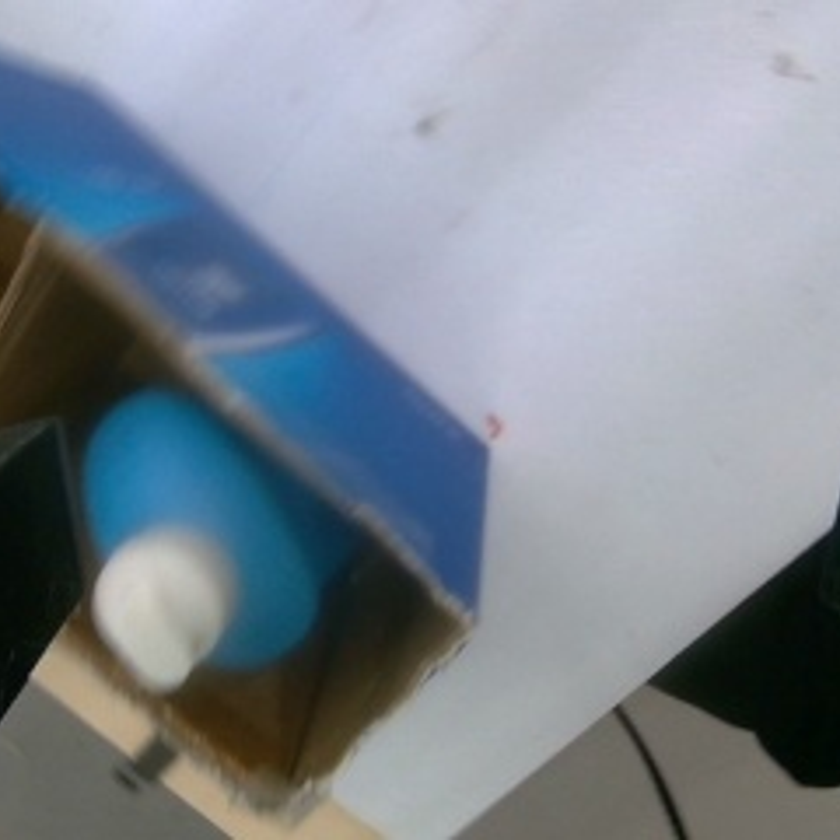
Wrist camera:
Query: the spot where the bottle @ x=222, y=544 is: what camera-relative move (left/right, up/down, forward/back) gets the white cap @ x=166, y=582 there?
Result: Right: 0.010 m, up: 0.007 m, forward: 0.015 m.
Query: Would a 0.072 m gap between the fingers be too small for the white cap @ x=166, y=582?
Result: No.
